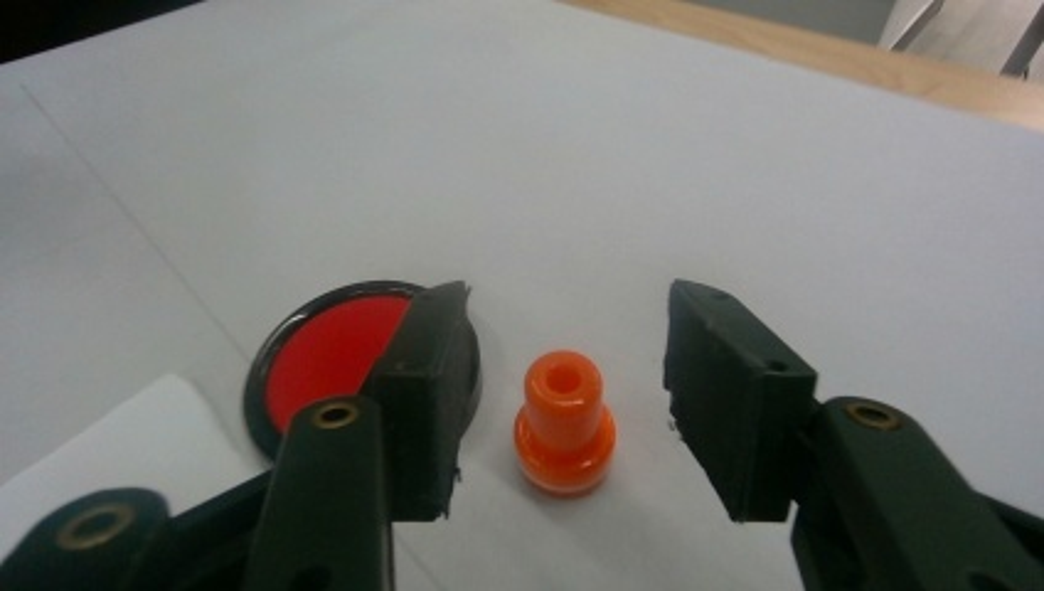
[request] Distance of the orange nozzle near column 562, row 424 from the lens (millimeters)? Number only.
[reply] 127
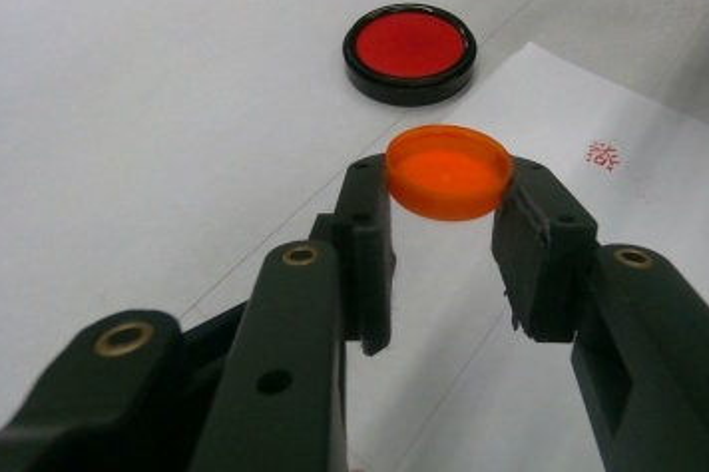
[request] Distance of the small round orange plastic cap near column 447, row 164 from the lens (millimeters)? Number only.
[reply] 86
